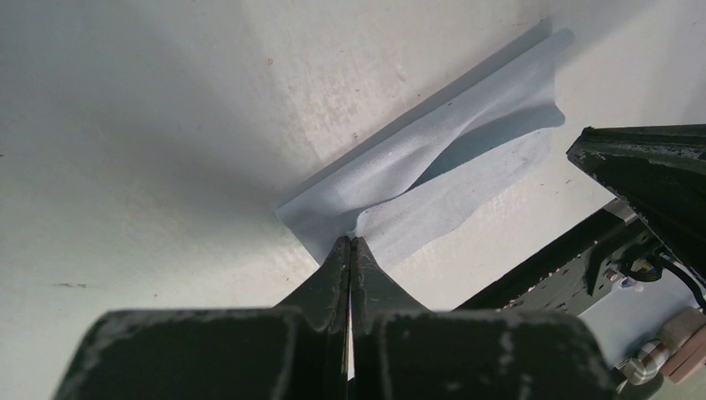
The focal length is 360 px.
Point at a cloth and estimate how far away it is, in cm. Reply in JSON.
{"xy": [400, 196], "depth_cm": 15.5}
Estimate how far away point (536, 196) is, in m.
0.213
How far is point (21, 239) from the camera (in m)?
0.101
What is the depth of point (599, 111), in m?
0.193
